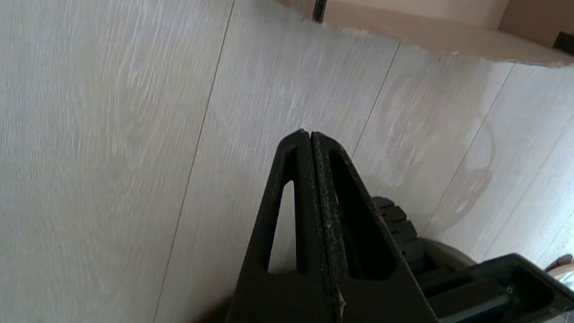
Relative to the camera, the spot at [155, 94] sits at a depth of 14.4 inches.
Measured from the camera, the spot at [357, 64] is 17.4 inches away.
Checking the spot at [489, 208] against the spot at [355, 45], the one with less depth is the spot at [355, 45].
